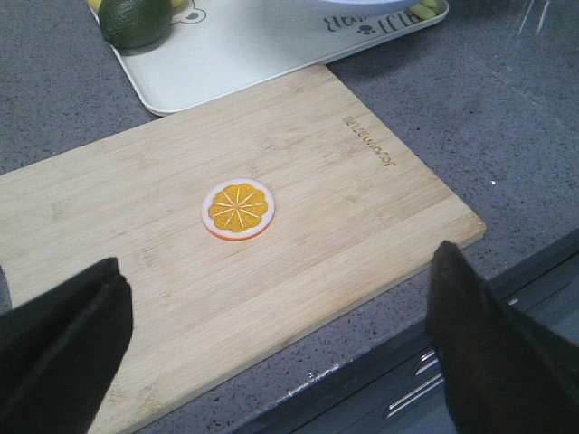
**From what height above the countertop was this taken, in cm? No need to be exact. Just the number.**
29

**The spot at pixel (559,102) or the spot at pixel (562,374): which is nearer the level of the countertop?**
spot at pixel (559,102)

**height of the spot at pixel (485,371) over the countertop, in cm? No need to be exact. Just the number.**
20

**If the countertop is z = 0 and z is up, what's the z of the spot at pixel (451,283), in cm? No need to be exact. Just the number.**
20

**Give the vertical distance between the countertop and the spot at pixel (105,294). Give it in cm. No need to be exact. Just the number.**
21

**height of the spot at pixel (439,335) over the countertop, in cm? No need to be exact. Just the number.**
19

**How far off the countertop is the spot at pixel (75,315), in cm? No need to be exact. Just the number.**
21

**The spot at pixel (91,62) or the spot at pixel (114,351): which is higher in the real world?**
spot at pixel (114,351)

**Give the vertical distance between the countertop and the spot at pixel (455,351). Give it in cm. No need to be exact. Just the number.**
20

